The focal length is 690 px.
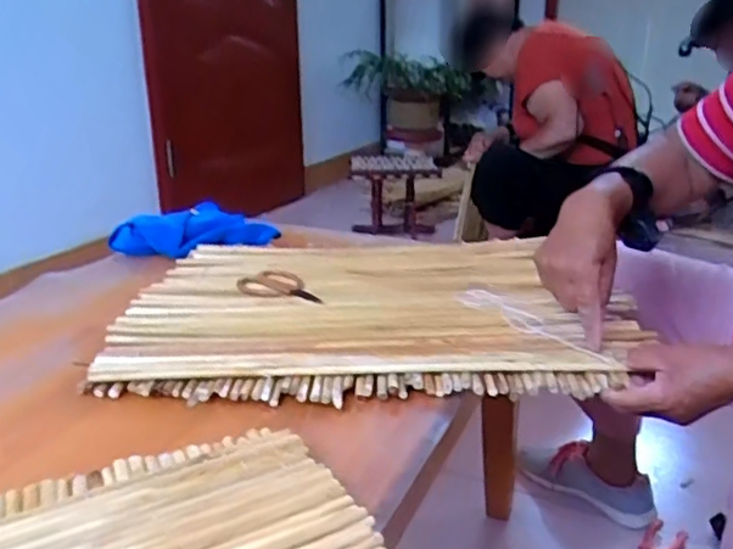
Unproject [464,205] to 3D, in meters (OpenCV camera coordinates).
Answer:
(0.261, -0.185, 1.847)

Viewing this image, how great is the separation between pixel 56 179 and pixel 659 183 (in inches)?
68.81

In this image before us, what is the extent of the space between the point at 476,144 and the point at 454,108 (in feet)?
2.799

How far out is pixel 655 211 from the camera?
28.91 inches

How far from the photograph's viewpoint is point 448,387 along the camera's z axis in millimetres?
645

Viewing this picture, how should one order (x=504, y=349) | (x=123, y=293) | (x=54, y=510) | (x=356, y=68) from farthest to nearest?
(x=356, y=68) → (x=123, y=293) → (x=504, y=349) → (x=54, y=510)

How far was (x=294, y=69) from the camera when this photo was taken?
8.388 feet

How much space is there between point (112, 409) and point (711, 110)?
2.101 feet

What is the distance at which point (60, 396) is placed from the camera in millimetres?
634

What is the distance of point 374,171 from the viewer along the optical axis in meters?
2.069

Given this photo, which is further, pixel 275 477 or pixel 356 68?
pixel 356 68

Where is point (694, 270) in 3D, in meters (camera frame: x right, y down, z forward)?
(0.419, -0.005, 0.884)

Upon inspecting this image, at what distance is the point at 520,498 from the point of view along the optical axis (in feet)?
3.670

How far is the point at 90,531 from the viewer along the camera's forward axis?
1.476 ft

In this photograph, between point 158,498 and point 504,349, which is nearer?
point 158,498

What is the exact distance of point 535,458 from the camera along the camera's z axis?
46.00 inches

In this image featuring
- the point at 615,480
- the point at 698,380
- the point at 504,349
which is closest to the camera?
the point at 698,380

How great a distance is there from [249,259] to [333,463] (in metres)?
0.425

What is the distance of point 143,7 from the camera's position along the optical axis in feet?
6.247

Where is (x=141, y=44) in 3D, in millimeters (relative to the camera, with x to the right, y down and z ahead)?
(-631, -647, 1949)

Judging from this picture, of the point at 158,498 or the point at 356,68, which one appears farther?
the point at 356,68

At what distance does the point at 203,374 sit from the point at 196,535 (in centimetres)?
21.8

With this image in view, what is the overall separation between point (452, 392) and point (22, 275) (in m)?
1.349
